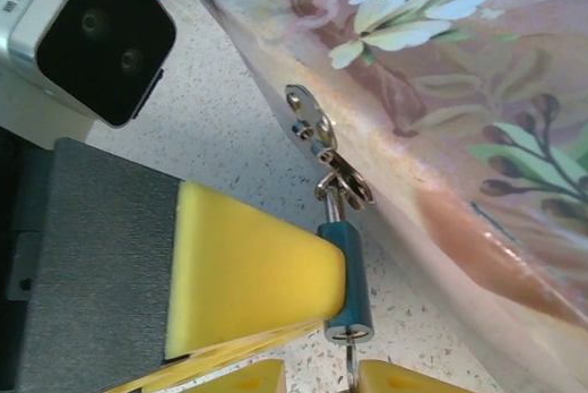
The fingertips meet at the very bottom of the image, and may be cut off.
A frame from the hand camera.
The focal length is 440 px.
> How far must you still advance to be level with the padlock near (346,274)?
0.6 inches
